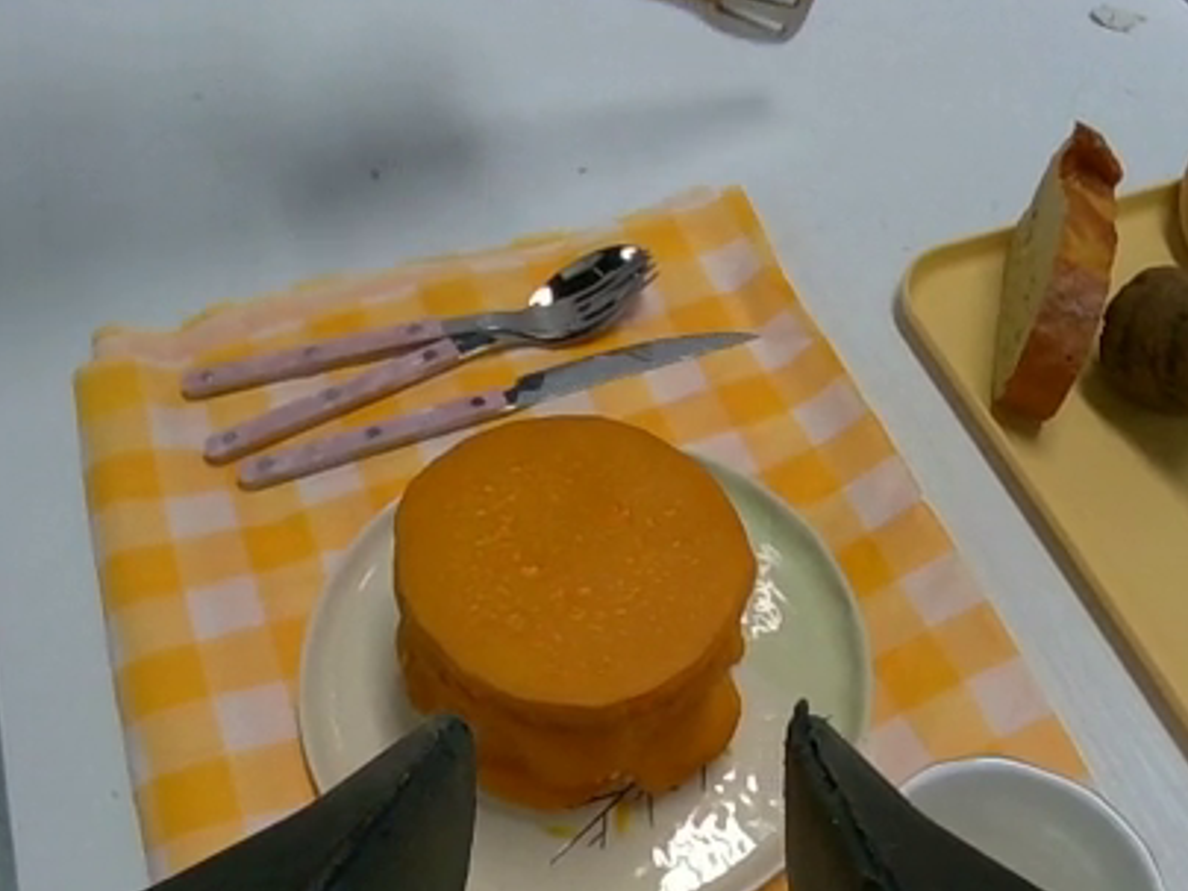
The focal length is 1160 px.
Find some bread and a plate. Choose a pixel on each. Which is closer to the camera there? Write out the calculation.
Bread: at (1060, 266), depth: about 45.2 cm
Plate: at (607, 874), depth: about 39.0 cm
Compare the depths: 39.0 < 45.2
Closer to the camera: plate
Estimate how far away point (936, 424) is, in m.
0.506
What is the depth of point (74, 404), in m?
0.500
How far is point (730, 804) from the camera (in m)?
0.405
